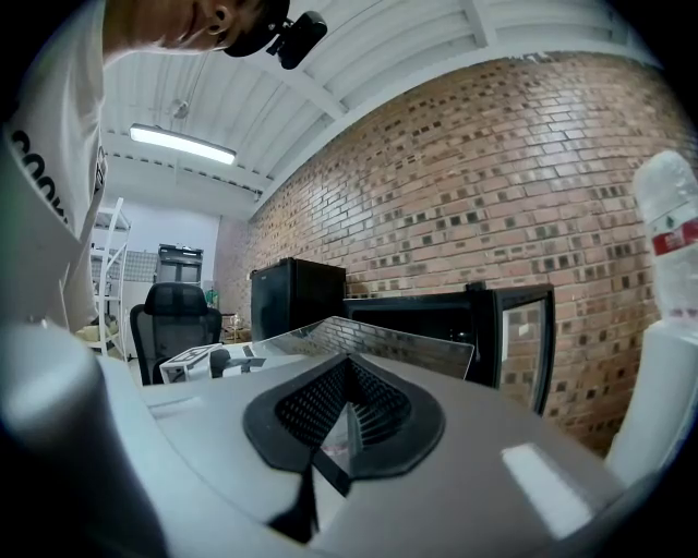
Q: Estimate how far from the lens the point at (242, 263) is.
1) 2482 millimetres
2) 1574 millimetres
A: 1
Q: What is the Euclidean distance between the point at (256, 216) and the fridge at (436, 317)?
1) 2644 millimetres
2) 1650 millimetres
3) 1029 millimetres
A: 1
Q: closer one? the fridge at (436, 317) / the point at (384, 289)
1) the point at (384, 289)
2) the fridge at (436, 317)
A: 2
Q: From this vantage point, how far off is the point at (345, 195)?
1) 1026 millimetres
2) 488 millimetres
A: 1
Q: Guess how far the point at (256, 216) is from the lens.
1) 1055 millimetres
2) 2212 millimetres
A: 2
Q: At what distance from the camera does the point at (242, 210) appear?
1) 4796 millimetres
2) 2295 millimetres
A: 2
